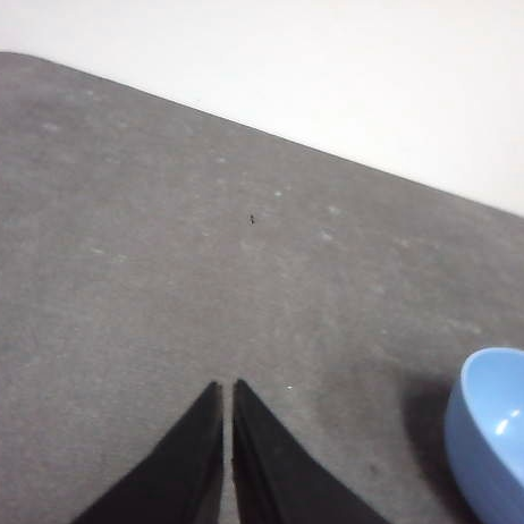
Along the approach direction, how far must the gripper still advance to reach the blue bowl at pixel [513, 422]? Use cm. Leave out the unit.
15.8
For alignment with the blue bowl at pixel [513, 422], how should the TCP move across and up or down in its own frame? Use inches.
right by 6.8, down by 4.9
